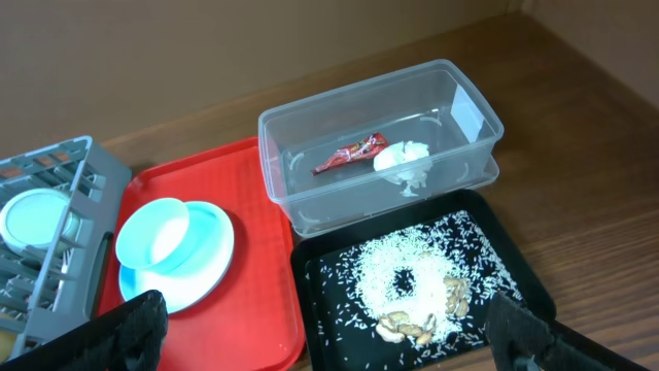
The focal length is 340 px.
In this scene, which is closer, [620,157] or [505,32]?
[620,157]

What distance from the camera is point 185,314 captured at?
1.519ft

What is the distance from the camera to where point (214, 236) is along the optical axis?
0.509m

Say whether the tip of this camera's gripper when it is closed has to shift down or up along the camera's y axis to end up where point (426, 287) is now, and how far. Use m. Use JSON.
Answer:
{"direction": "down", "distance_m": 0.094}

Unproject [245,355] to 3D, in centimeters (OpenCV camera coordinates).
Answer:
(-10.1, 21.3, 41.6)

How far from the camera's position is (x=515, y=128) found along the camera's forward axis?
54.0 centimetres

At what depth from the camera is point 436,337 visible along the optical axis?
385 millimetres

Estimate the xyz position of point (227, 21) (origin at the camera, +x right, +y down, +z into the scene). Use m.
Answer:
(-0.183, -0.302, 0.612)

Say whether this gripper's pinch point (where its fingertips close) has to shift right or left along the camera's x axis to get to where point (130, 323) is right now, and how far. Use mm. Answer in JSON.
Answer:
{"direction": "left", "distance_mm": 45}

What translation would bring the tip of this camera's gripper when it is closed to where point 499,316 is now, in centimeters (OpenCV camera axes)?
(4.6, 0.0, -0.7)

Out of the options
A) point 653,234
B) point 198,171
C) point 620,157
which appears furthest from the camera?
point 198,171

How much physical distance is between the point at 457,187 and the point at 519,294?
16.1 centimetres

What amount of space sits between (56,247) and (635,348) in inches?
27.90

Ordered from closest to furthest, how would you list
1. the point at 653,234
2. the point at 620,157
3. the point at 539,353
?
the point at 539,353 → the point at 653,234 → the point at 620,157

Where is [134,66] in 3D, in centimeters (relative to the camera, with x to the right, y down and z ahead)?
(-37.0, -22.8, 63.9)

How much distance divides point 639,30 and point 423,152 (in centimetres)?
38.7

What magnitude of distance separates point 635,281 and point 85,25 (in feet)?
2.882

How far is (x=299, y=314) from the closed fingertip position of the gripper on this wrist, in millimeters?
357

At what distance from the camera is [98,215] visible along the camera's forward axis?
542mm

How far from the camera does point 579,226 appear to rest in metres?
0.429

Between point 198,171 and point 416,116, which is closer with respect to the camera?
point 416,116

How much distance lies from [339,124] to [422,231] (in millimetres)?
229

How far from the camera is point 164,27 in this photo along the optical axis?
1.959ft

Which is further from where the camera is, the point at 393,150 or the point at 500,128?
the point at 393,150

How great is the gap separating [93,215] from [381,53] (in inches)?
24.81

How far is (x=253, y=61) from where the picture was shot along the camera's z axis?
684 mm

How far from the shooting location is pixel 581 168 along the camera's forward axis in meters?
0.475
